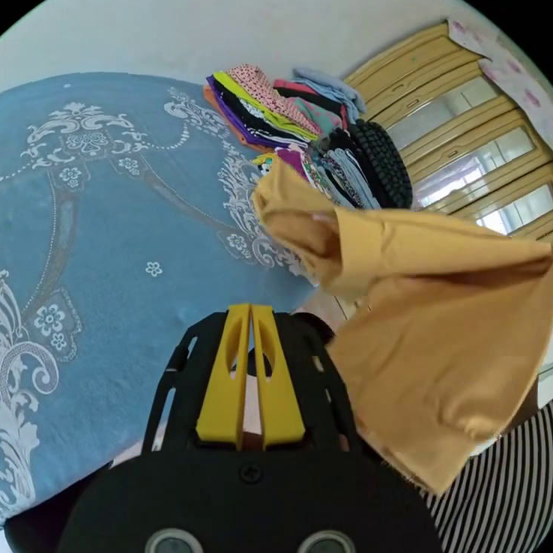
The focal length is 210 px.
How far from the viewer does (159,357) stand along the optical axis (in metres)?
0.240

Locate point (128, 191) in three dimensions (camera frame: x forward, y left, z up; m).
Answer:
(0.309, 0.256, 0.165)

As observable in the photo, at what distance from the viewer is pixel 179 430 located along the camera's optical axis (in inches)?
1.97

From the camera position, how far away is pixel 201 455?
0.041 m

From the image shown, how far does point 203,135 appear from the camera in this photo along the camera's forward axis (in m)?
0.538

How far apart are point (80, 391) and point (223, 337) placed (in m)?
0.237

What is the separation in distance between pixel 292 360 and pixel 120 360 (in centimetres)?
24.5

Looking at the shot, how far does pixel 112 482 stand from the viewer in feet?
0.087

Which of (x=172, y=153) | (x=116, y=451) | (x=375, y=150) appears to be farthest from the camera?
(x=375, y=150)

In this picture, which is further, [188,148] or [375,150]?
[375,150]

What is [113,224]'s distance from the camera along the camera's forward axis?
0.883 ft

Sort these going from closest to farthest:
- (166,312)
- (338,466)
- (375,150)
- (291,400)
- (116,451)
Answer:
1. (338,466)
2. (291,400)
3. (116,451)
4. (166,312)
5. (375,150)

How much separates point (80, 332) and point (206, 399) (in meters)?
0.251

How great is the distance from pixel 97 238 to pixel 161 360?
0.685ft

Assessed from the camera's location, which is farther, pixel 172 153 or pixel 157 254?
pixel 172 153

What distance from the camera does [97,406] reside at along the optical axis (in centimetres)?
15.8

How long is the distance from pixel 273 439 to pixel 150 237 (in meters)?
0.343

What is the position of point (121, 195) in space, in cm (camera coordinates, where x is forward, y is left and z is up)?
(29.7, 26.1, 15.6)

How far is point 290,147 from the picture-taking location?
0.623m

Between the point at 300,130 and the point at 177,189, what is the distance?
0.590 metres

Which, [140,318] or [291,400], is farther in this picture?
[140,318]

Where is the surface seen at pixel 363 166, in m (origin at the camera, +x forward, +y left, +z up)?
(0.822, -0.377, 0.477)

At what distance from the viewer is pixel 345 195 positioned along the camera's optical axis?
90.4 cm
